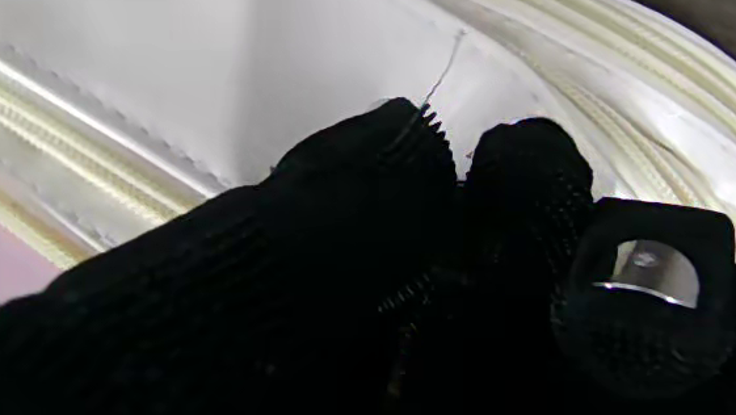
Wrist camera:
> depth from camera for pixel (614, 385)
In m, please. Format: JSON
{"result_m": 0.093}
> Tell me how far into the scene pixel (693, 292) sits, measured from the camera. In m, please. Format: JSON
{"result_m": 0.092}
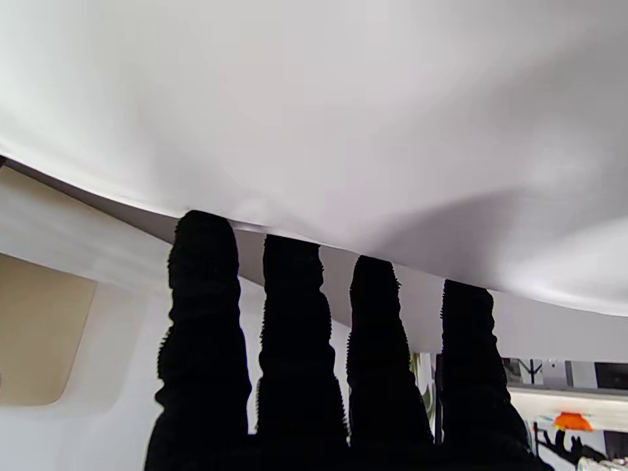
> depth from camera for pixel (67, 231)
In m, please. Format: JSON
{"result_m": 0.381}
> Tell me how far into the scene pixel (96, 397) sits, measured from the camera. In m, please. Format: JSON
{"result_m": 0.369}
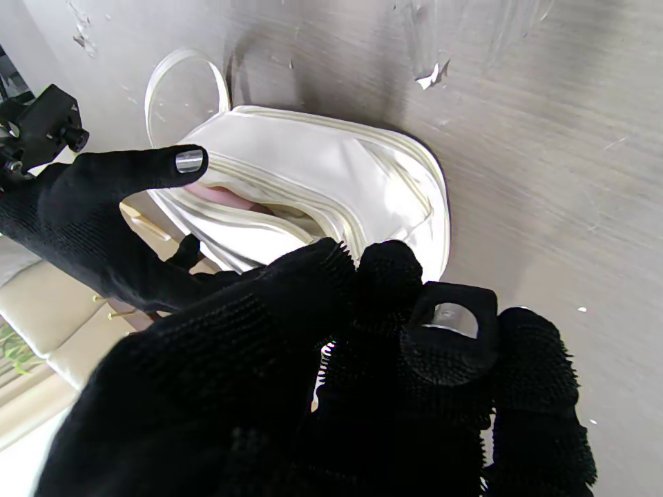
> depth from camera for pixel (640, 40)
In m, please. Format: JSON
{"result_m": 0.150}
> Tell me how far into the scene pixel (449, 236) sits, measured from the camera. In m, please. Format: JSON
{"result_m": 0.280}
